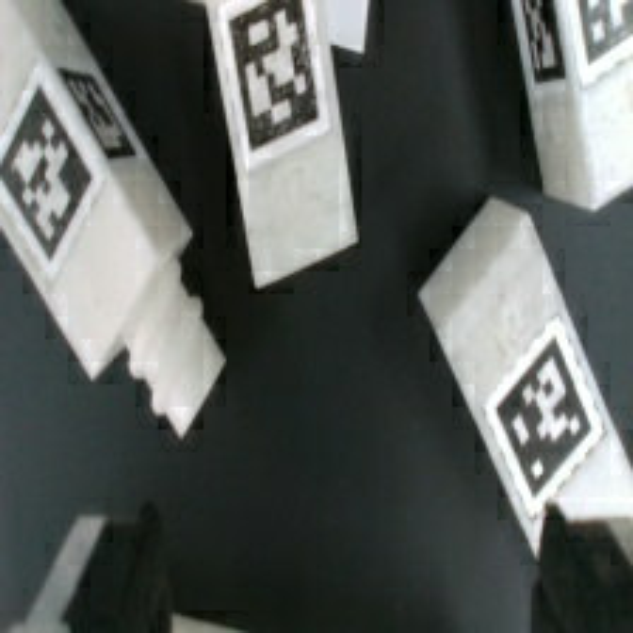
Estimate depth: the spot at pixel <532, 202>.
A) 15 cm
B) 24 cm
A)
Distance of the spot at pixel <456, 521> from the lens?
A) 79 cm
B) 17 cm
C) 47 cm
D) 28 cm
B)
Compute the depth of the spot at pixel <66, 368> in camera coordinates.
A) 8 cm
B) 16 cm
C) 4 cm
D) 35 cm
B)
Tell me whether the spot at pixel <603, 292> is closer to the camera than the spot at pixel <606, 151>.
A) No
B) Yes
A)
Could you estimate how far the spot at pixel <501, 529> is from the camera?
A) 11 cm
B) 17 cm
B)
